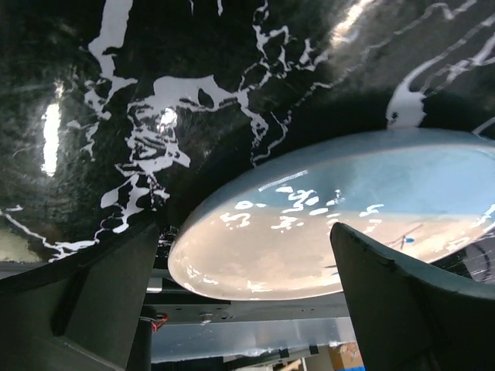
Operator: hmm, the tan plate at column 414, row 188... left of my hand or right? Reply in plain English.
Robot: In this image, the tan plate sits on the gripper's right.
